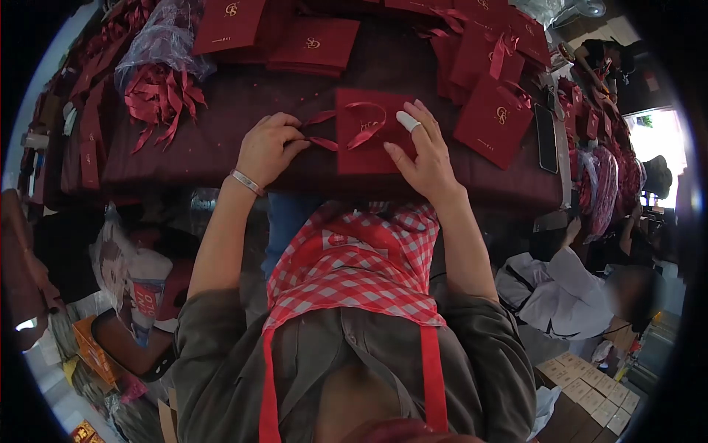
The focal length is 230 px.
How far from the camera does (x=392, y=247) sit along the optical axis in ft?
1.635

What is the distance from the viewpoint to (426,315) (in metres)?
0.231

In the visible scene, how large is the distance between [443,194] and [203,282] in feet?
1.196

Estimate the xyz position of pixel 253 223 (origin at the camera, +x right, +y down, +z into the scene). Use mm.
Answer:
(-545, -9, 1242)

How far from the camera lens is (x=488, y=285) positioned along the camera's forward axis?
301 mm

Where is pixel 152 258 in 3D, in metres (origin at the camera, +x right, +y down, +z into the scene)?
(-0.562, 0.095, 0.465)

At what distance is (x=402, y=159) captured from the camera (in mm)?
297

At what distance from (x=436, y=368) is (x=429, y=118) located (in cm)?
31.2

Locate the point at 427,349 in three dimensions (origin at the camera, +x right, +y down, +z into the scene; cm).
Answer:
(7.8, 12.1, 18.8)

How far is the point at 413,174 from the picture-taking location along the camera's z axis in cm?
29.8

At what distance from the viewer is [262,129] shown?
276 millimetres

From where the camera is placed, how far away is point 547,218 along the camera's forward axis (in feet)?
2.084

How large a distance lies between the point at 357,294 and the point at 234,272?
0.618 feet

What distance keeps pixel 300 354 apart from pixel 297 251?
270 mm

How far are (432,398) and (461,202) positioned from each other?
25.9 cm

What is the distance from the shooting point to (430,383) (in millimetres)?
156

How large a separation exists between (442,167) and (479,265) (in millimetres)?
157

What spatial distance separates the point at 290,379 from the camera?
16.4 centimetres
